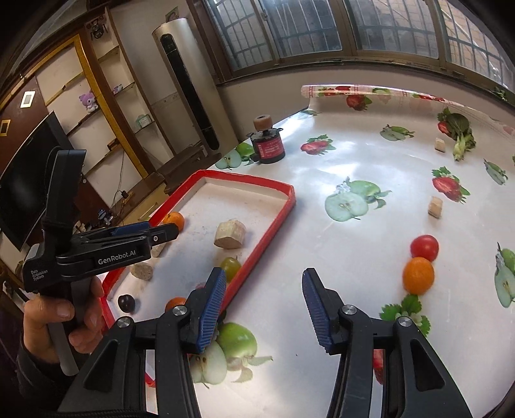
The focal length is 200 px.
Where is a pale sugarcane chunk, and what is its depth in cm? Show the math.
Position in the image: (229, 235)
Edges: (216, 230), (244, 237)
Span in the image = √((244 − 216)² + (237 − 230)²) = 29 px
Actual span ≈ 3.4 cm
Depth = focal length × actual span / span in the image = 200 × 3.4 / 29 = 23.4 cm
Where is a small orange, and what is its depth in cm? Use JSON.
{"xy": [419, 272], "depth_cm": 13.3}
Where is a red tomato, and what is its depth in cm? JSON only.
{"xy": [424, 246], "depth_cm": 14.6}
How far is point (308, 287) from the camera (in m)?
0.104
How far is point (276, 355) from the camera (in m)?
0.151
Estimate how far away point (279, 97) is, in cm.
142.3
